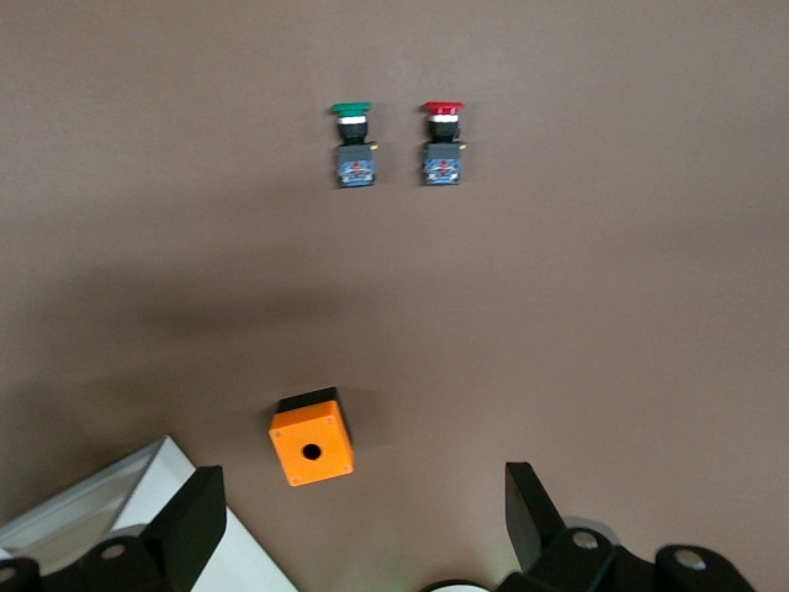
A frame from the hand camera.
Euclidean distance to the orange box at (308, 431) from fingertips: 15 inches
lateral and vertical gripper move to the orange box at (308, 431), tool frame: 3 inches to the left / 5 inches down
